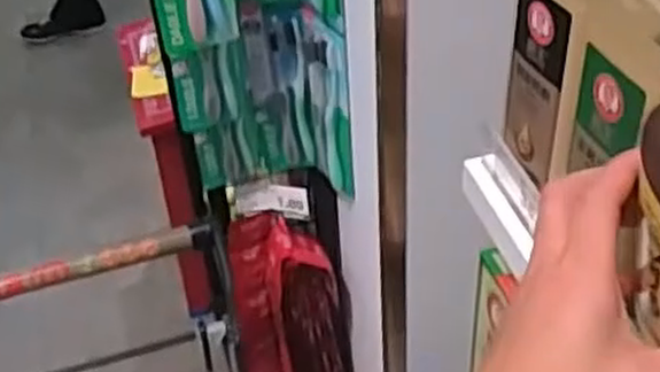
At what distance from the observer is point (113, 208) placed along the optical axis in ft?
7.550

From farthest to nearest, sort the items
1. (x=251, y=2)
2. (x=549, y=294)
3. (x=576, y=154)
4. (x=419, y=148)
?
1. (x=251, y=2)
2. (x=419, y=148)
3. (x=576, y=154)
4. (x=549, y=294)

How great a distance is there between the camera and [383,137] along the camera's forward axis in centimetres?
80.5

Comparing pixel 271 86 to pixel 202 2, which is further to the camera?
pixel 271 86

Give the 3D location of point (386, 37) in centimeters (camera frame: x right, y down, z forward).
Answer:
(4.6, -12.2, 72.4)

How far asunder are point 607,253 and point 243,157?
635mm

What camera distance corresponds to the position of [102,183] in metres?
2.331

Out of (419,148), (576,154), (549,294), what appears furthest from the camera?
(419,148)

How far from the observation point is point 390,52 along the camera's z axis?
28.77 inches

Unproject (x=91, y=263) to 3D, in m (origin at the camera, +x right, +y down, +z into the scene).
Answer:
(-0.238, 0.077, 0.879)

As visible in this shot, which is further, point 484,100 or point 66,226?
point 66,226

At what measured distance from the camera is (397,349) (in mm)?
1016

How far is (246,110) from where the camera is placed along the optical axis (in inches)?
36.64

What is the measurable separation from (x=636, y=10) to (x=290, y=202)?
658 mm

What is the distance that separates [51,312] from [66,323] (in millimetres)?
47

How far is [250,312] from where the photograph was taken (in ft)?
3.782

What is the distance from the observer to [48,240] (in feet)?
7.348

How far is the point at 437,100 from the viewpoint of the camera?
74.5 centimetres

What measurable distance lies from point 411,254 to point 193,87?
10.68 inches

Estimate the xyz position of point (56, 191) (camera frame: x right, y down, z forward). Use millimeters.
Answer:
(-731, 14, 2343)

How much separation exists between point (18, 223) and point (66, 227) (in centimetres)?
14.0

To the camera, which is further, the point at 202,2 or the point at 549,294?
the point at 202,2

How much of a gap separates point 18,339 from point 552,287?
6.665 feet
